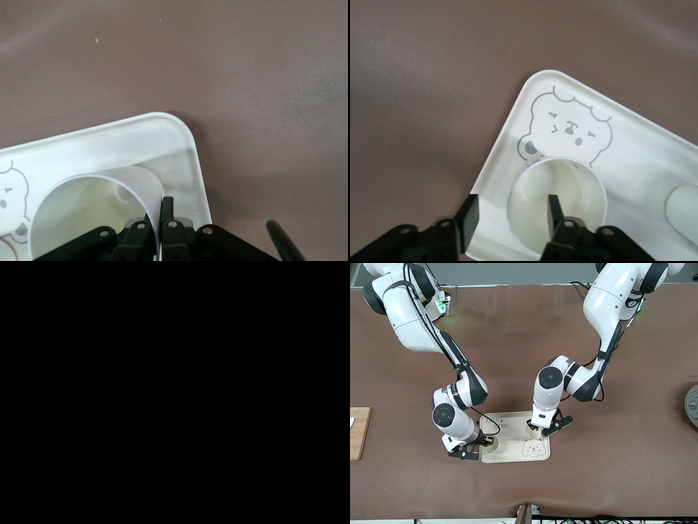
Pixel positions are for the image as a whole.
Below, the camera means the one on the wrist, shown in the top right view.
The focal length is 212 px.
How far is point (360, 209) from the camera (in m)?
0.218
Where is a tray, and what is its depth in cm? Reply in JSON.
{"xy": [505, 155], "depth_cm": 22.9}
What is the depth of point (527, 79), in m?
0.237
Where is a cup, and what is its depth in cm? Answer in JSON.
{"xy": [573, 188], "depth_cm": 22.8}
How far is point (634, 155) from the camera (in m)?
0.249
